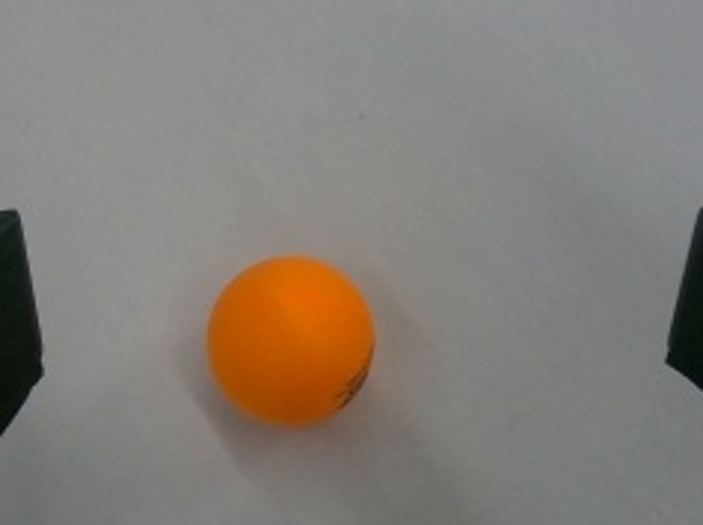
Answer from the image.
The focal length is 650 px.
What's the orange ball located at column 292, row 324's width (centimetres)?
3.7 cm

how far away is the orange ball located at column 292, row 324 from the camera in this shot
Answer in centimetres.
14.2 cm

